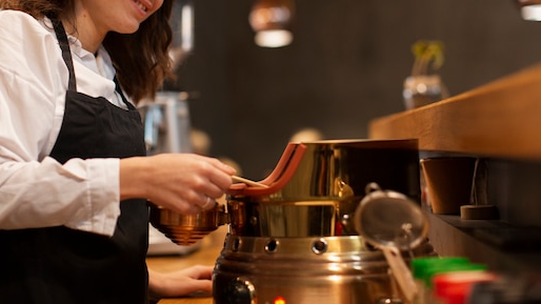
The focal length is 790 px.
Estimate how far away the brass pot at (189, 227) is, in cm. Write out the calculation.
Edge pixels: (149, 221), (229, 221)
True size: about 13.3 cm
Apparent size = 229 - 149 = 80 px
Depth = focal length * true size / apparent size = 790 * 13.3 / 80 = 131.3 cm
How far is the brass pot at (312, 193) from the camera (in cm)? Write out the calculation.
Edge pixels: (227, 193), (420, 187)
True size: about 27.6 cm
Apparent size = sqrt((420 - 227)^2 + (193 - 187)^2) = 193 px
Depth = focal length * true size / apparent size = 790 * 27.6 / 193 = 113.0 cm
